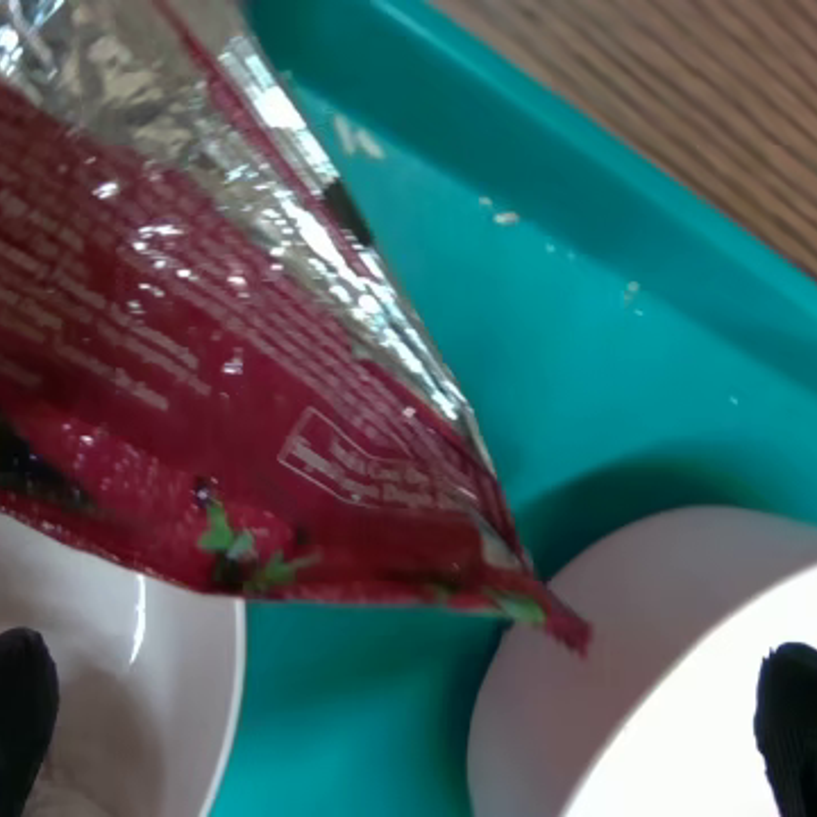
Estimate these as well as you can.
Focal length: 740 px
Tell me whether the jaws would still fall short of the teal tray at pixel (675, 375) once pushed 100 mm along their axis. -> Nope.
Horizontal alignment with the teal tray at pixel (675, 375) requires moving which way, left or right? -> Right.
